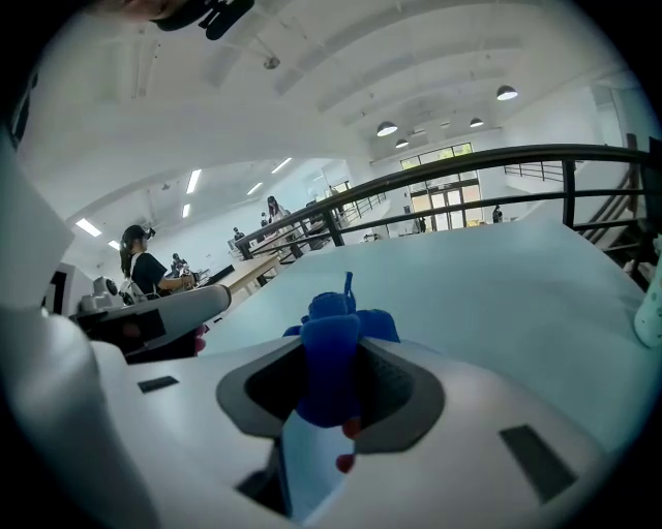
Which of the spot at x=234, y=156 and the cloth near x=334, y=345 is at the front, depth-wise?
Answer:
The cloth near x=334, y=345 is closer to the camera.
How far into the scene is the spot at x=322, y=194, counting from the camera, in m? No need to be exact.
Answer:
It's about 5.68 metres away.
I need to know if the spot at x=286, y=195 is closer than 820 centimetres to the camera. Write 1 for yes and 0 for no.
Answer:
1
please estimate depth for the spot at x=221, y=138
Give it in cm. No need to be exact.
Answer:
It's roughly 178 centimetres from the lens.
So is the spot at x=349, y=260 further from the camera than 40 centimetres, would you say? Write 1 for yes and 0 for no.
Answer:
1
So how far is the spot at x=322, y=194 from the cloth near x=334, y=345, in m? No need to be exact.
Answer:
It's about 6.12 metres.
